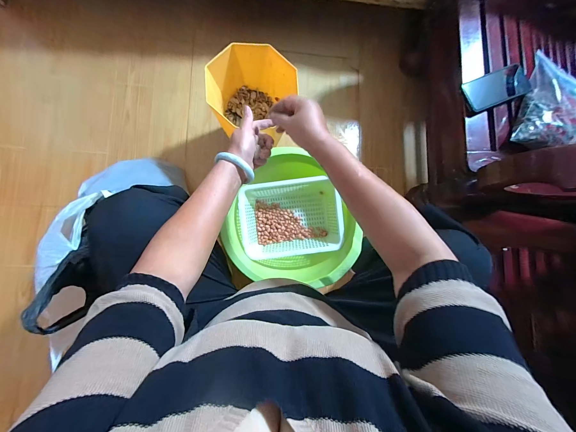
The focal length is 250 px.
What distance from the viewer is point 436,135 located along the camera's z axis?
0.73 meters

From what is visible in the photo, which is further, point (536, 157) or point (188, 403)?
point (536, 157)

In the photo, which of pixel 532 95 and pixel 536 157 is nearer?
pixel 536 157

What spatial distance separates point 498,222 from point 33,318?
0.98 metres

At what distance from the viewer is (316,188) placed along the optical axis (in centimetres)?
77.8

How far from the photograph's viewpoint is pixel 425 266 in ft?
0.91

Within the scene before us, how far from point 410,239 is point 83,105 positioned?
1004mm

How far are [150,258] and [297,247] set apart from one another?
48.1cm

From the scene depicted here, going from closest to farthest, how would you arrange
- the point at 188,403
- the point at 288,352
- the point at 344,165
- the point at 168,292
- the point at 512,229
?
1. the point at 188,403
2. the point at 288,352
3. the point at 168,292
4. the point at 344,165
5. the point at 512,229

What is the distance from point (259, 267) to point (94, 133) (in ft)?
2.19

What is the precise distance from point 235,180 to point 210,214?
3.13 inches

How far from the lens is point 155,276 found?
0.31 meters

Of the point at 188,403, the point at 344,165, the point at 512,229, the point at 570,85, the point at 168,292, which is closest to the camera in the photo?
the point at 188,403

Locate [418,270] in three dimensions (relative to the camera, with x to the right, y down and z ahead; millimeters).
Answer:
(151, 64, 285)

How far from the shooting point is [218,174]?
400 mm

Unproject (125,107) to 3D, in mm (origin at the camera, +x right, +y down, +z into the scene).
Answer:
(-522, -348, 790)

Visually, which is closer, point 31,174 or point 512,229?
point 512,229

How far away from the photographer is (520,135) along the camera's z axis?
55.8 centimetres

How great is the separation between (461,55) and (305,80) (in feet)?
1.67

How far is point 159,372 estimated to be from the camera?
0.22m

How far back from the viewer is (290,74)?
651mm

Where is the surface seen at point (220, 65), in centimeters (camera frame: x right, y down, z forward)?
(-15.9, -35.7, 58.2)

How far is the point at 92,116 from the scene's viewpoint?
2.544 feet
